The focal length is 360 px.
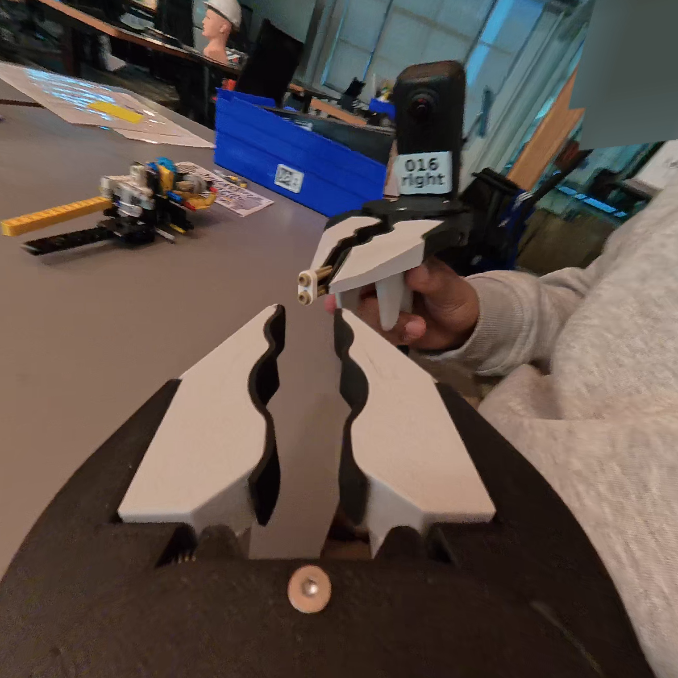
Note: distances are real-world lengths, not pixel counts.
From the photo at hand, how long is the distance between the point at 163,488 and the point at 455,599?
0.170 ft

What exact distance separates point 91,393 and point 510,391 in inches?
10.65

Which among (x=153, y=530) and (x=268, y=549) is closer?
(x=153, y=530)

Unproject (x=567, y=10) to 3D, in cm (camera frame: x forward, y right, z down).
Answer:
(518.5, 308.7, -446.7)

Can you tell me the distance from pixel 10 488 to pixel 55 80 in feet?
2.645

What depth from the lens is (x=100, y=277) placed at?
0.835 feet

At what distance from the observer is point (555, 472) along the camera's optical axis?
165 mm

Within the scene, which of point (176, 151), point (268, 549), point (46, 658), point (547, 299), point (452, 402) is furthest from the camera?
point (176, 151)

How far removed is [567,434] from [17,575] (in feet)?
0.644

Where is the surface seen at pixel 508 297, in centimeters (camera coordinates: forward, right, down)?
(33.1, 14.9, -3.6)

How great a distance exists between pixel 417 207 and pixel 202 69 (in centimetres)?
293.3

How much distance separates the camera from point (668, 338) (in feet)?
0.650

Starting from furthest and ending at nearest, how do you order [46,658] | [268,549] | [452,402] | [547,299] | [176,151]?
[176,151] > [547,299] > [268,549] > [452,402] > [46,658]

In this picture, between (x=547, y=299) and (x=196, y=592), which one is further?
(x=547, y=299)

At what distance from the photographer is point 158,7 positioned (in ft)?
9.441

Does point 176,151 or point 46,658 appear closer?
point 46,658

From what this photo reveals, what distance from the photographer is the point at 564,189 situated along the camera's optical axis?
192.30 inches

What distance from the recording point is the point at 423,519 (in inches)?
2.52

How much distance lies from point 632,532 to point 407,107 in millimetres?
258

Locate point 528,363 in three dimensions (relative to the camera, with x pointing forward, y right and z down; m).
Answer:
(0.344, 0.173, 0.024)

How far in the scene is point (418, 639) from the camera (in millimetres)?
46

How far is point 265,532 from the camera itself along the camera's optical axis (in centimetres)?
16.3

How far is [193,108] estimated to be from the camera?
2.588m
